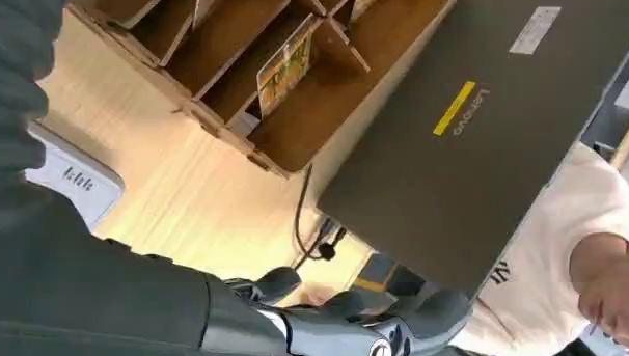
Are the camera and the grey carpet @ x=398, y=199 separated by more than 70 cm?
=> not in frame
When you look at this photo, can you tell me which of the two, the surface at x=309, y=241 or the surface at x=140, y=139, is positioned farther away from the camera that took it?
=> the surface at x=309, y=241
Find any box and give the pixel.
=> x=344, y=110
